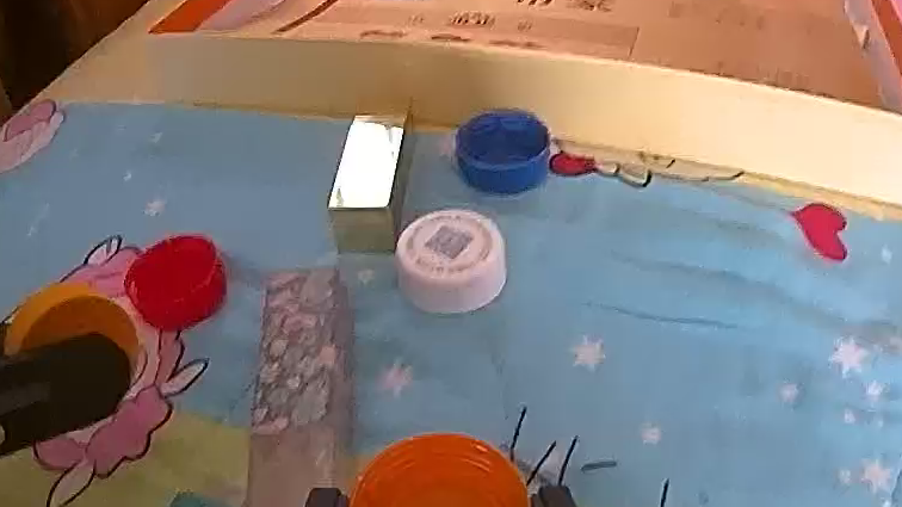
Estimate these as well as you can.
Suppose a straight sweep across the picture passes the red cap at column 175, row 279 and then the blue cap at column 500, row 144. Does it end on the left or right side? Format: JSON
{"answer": "right"}
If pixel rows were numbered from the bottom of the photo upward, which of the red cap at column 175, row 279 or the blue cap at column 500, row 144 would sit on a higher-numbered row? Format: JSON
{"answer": "the blue cap"}
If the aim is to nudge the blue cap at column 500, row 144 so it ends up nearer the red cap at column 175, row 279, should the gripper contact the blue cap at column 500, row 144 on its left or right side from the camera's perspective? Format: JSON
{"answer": "right"}
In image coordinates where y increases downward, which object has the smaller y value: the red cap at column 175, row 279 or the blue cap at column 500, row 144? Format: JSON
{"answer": "the blue cap"}
